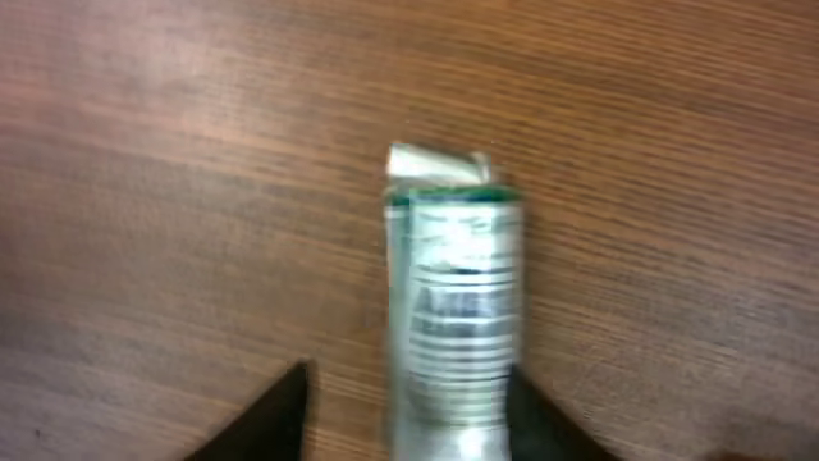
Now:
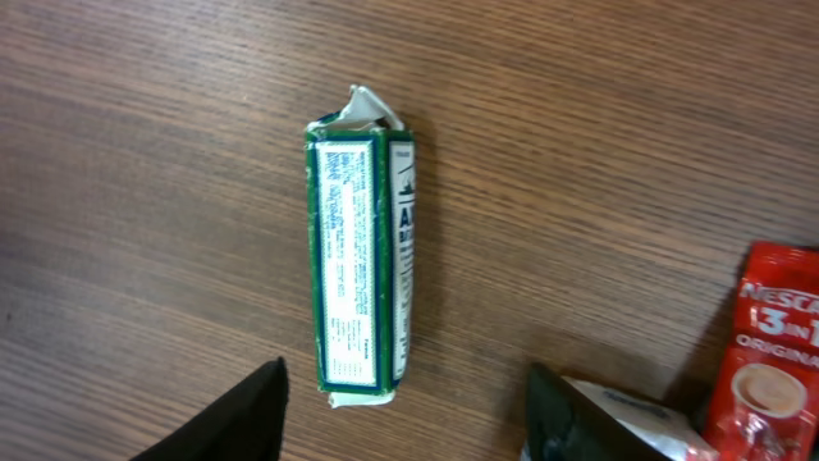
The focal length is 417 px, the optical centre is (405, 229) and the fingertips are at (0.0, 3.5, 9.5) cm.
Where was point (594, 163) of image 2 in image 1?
[797, 216]
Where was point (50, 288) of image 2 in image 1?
[99, 393]
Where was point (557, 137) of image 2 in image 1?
[752, 188]
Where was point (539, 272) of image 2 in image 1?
[733, 344]
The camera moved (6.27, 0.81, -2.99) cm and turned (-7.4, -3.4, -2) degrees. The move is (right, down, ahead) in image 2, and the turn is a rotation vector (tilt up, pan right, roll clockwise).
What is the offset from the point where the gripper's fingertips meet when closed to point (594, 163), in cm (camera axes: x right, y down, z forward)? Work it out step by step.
Same point in image 1: (797, 216)
Lens distortion: small
With the camera's turn undone = (797, 216) rotated by (7.4, 3.4, 2) degrees = (852, 174)
Parallax in x = 852 − 594 = 258 px
Pixels from centre = 852 − 405 = 447 px
Depth = (focal length × move right − pixels from centre × move ahead) ÷ parallax = (417 × 6.27 − 447 × (-2.99)) ÷ 258 = (2614.59 − (-1336.53)) ÷ 258 = 3951.12 ÷ 258 = 15.3 cm
Right of the camera = (x − centre x) × depth ÷ focal length = (594 − 405) × 15.3 ÷ 417 = 6.9 cm
Down from the camera = (y − centre y) × depth ÷ focal length = (163 − 229) × 15.3 ÷ 417 = -2.4 cm
Offset = (right, down, depth) − fingertips = (6.9, -2.4, 15.3) − (0.0, 3.5, 9.5) = (6.9, -5.9, 5.8) cm
Would the fingertips close on that exact spot? no
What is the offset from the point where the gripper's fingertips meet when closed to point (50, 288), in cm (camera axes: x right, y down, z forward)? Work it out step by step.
Same point in image 1: (99, 393)
Lens distortion: small
With the camera's turn undone = (99, 393) rotated by (7.4, 3.4, 2) degrees = (142, 319)
Parallax in x = 142 − 50 = 92 px
Pixels from centre = 142 − 405 = -263 px
Depth = (focal length × move right − pixels from centre × move ahead) ÷ parallax = (417 × 6.27 − (-263) × (-2.99)) ÷ 92 = (2614.59 − 786.37) ÷ 92 = 1828.22 ÷ 92 = 19.9 cm
Right of the camera ≈ -17.2 cm
Down from the camera ≈ 2.8 cm
Offset = (right, down, depth) − fingertips = (-17.2, 2.8, 19.9) − (0.0, 3.5, 9.5) = (-17.2, -0.7, 10.4) cm
Would the fingertips close on that exact spot? no
